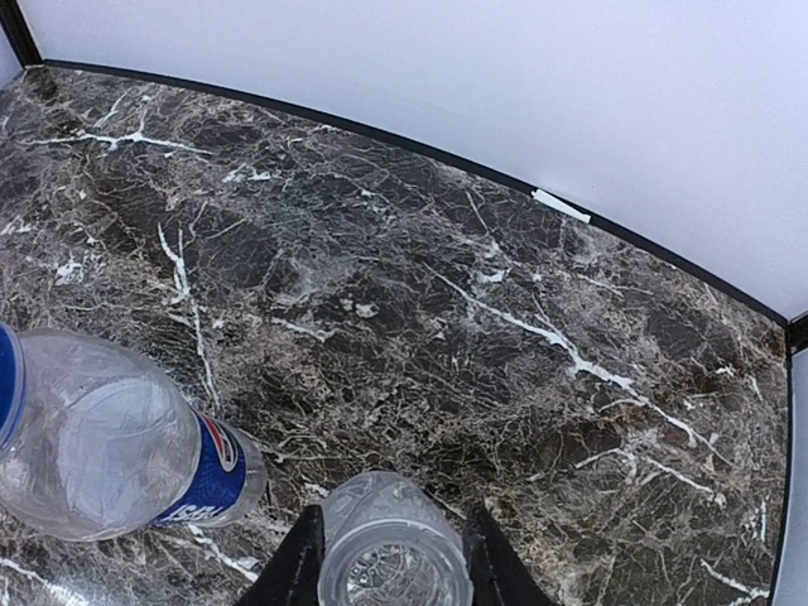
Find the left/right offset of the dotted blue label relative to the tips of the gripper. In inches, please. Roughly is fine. Roughly 3 inches left for the dotted blue label.
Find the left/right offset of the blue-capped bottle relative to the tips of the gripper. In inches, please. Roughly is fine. Roughly 3 inches left for the blue-capped bottle.
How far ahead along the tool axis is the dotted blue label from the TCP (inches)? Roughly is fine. 2 inches from the fingertips.
